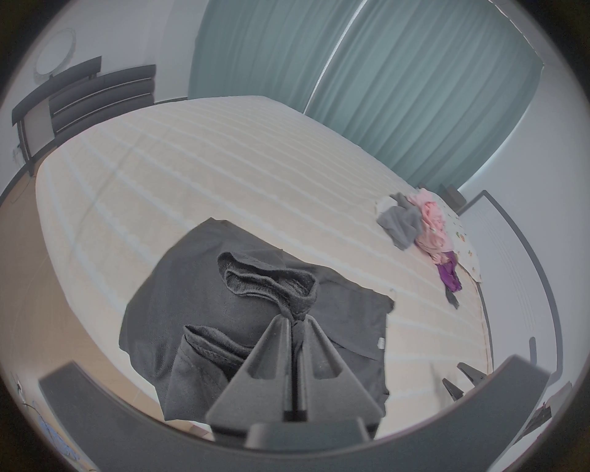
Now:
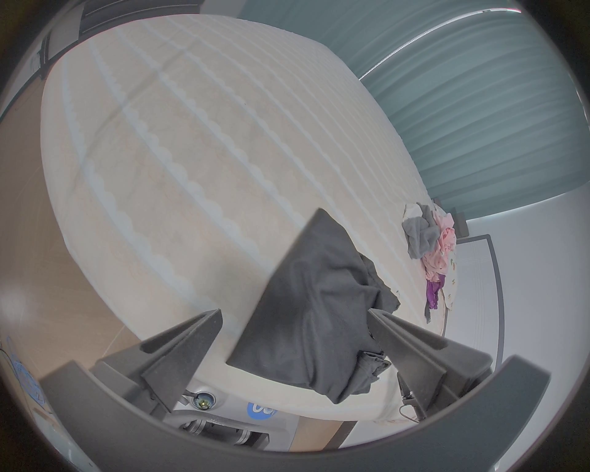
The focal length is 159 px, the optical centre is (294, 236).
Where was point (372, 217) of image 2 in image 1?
[329, 226]
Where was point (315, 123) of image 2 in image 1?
[247, 167]
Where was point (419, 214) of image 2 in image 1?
[393, 204]
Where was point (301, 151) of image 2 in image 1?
[232, 194]
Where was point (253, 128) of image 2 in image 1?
[187, 191]
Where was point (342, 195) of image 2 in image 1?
[283, 217]
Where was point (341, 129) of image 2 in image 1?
[277, 162]
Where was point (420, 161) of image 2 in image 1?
[387, 158]
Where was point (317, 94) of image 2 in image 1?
[249, 142]
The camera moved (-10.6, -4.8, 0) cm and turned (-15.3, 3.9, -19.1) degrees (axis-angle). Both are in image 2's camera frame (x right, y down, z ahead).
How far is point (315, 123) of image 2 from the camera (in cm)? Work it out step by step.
In image 1: (247, 167)
Lens distortion: too large to triangulate
Estimated depth ~ 29.9 cm
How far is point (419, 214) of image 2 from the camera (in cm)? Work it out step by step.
In image 1: (393, 204)
Lens distortion: too large to triangulate
Estimated depth ~ 49.3 cm
